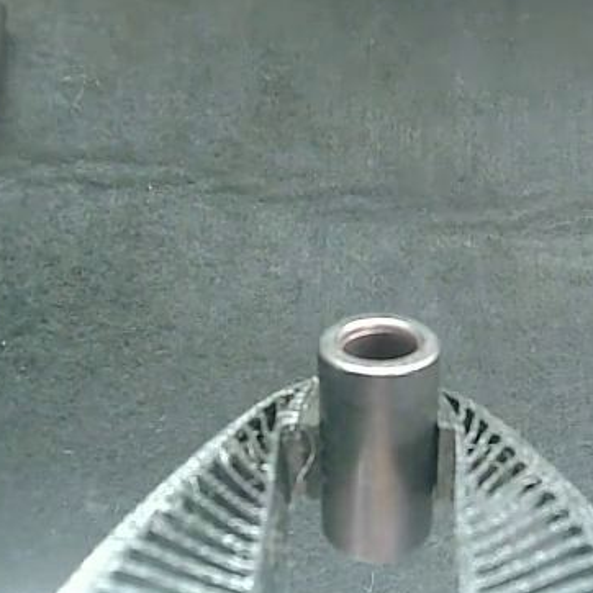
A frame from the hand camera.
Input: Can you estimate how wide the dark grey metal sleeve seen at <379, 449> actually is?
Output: A grasp on the dark grey metal sleeve seen at <379, 449> requires a jaw opening of about 1.9 cm.
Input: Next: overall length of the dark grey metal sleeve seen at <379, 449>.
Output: Based on the photo, the length of the dark grey metal sleeve seen at <379, 449> is estimated at 4.2 cm.
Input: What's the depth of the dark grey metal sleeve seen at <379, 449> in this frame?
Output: The z-distance from the camera to the dark grey metal sleeve seen at <379, 449> is 11.6 cm.
